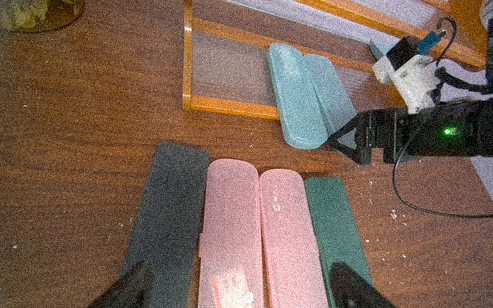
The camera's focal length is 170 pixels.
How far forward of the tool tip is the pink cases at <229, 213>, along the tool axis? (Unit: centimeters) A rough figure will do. 11
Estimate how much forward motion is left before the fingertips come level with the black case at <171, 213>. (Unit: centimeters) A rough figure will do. 9
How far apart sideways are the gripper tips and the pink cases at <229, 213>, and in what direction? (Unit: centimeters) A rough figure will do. left 2
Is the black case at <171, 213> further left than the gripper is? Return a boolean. True
